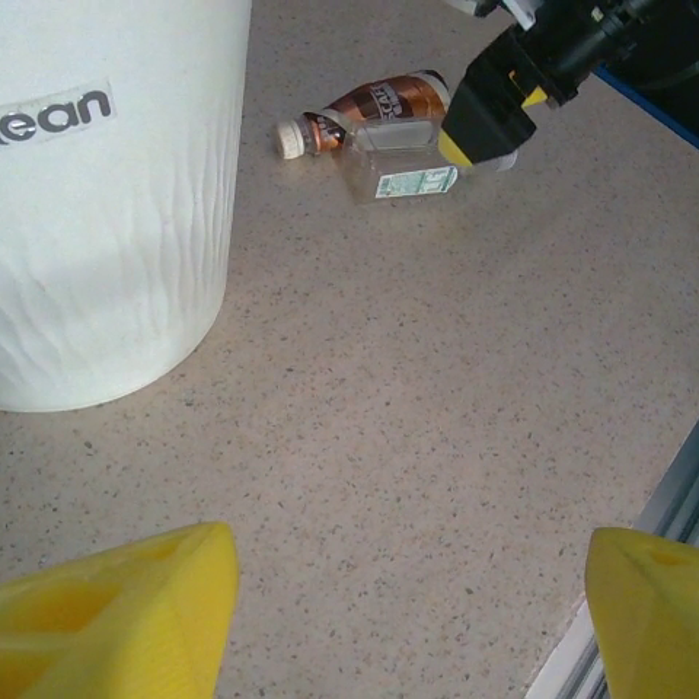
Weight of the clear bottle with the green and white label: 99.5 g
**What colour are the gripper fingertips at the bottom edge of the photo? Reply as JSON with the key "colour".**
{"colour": "yellow"}

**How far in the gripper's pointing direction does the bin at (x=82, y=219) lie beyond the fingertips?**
About 15.5 cm, forward only.

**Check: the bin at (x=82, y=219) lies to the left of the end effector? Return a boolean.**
True

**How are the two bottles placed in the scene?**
They are lying on their sides on a flat, pale beige-pink surface.

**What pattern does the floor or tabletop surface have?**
Small dark speckles

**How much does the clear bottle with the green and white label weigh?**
The clear bottle weighs 99.5 g.

